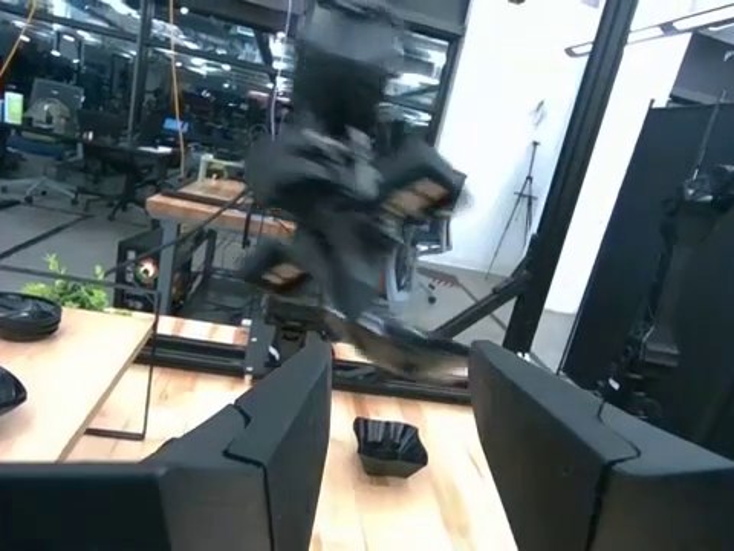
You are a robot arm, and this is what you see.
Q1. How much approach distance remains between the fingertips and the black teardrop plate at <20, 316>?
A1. Roughly 29.1cm

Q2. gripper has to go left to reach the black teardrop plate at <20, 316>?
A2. Yes

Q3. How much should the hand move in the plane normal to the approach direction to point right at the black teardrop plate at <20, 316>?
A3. 30.3cm left, 11.8cm down

